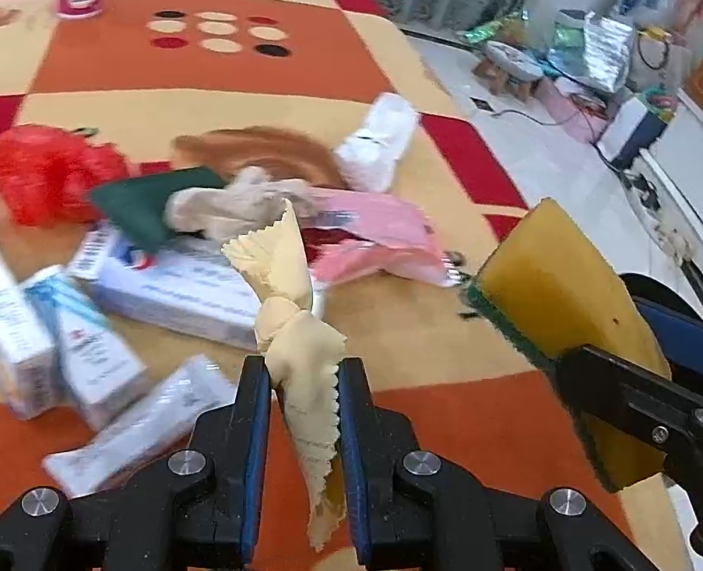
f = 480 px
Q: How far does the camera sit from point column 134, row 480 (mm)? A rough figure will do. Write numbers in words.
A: seventy millimetres
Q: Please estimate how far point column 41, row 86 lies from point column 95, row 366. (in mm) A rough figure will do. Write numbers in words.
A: two hundred seventy-seven millimetres
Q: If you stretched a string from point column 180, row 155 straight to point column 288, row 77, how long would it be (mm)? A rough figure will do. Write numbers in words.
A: one hundred fifty-six millimetres
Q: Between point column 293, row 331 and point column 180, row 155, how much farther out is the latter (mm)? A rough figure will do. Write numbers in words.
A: one hundred eighty-one millimetres
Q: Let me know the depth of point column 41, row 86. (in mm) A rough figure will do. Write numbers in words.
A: three hundred two millimetres
